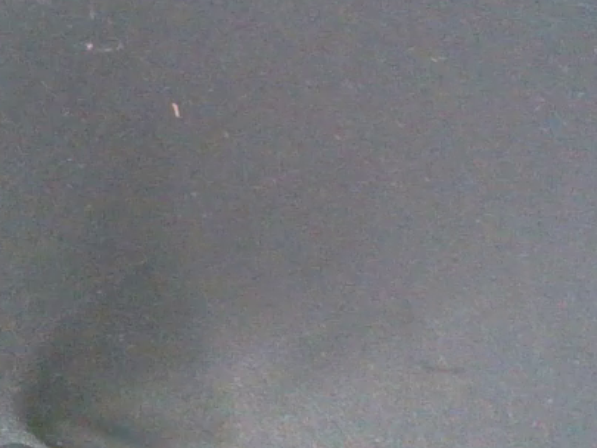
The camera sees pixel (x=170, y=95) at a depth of 0.142 m.
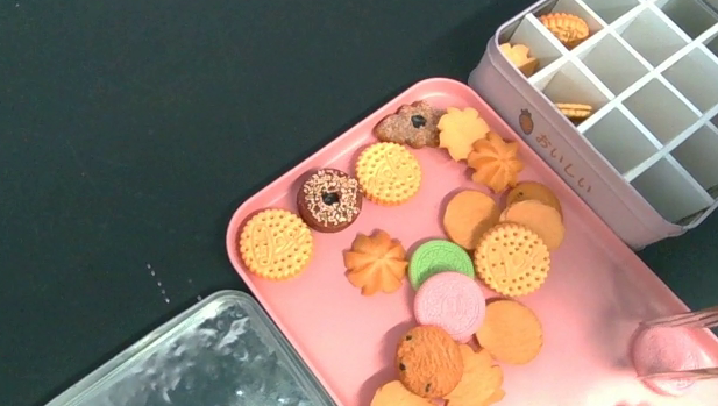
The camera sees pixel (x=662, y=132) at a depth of 0.369 m.
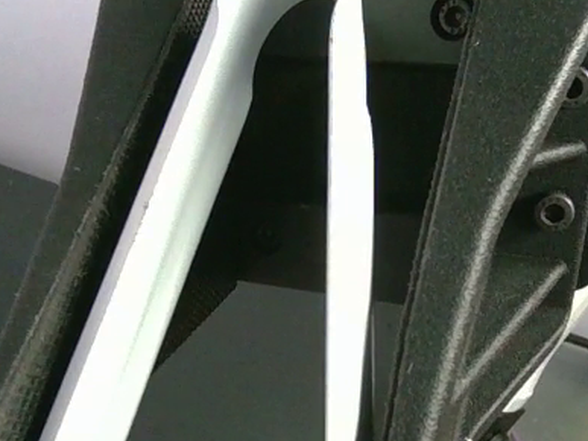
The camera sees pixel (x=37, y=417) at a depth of 0.086 m.
